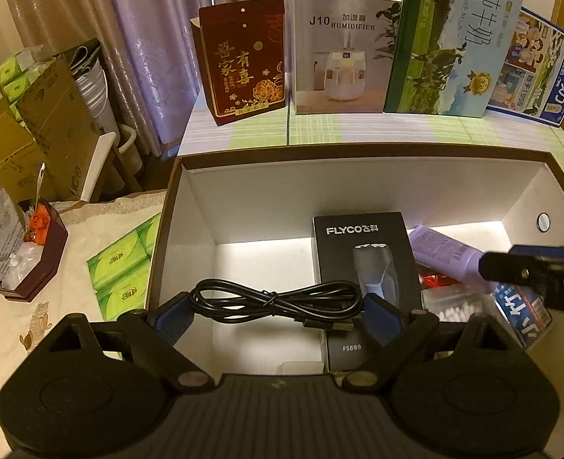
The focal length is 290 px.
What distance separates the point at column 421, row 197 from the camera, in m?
approximately 0.23 m
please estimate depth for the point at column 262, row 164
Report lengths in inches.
approximately 8 in
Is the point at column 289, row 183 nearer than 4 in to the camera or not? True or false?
false
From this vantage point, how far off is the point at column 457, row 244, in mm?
approximately 202 mm
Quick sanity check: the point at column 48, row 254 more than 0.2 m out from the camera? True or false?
true
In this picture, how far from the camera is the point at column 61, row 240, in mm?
approximately 606 mm
